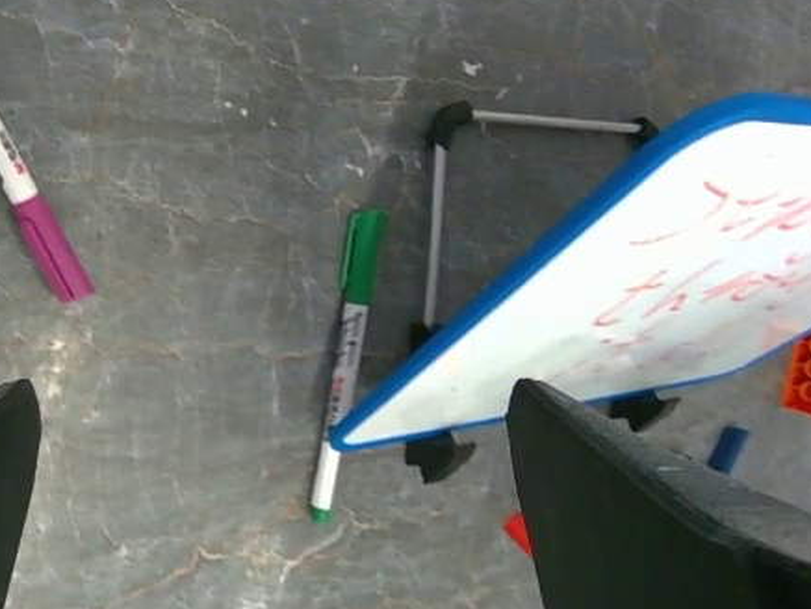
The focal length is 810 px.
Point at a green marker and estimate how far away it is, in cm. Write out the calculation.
Location: (362, 246)
Edge pixels: (315, 518), (369, 209)
Span in pixels = sqrt((369 - 315)^2 + (518 - 209)^2) = 314 px
Physical span: about 13.8 cm
Depth = focal length * physical span / span in pixels = 810 * 13.8 / 314 = 35.6 cm
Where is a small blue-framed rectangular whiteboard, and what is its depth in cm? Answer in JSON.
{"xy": [789, 199], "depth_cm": 24.8}
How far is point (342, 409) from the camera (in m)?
0.352
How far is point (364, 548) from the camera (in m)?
0.387
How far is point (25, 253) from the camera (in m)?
0.282
